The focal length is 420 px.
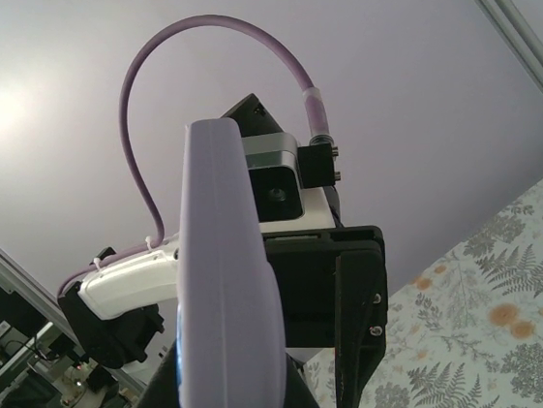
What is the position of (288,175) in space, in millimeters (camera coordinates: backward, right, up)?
(-204, 8, 14)

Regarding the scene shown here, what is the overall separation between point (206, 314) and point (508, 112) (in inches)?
35.77

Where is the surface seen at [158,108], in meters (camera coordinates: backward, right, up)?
(-0.767, -0.215, 0.181)

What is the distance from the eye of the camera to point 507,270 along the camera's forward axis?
0.698 m

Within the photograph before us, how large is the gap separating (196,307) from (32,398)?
4.030 m

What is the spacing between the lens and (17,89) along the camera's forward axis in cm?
73.1

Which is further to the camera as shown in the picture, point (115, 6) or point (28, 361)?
point (28, 361)

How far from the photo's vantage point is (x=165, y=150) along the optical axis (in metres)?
0.789

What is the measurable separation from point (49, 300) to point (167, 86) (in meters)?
0.517

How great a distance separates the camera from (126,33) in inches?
28.58

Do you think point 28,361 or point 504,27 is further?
point 28,361

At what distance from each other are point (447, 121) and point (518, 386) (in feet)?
1.560

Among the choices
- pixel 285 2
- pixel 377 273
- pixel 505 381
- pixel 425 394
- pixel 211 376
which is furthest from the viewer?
pixel 285 2

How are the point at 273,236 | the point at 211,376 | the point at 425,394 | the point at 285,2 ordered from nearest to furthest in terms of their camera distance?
the point at 211,376, the point at 273,236, the point at 425,394, the point at 285,2

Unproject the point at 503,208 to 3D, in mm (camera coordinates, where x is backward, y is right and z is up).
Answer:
(-820, 425, -9)

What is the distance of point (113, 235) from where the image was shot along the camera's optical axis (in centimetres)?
82.0

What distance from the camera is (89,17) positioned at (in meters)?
0.712

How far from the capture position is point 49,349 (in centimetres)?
97.1

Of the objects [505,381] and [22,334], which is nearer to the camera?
[505,381]

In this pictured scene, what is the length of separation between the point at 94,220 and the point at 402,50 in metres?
0.671

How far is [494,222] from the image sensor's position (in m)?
0.809

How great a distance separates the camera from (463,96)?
2.684ft

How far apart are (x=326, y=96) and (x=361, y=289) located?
64.0 centimetres
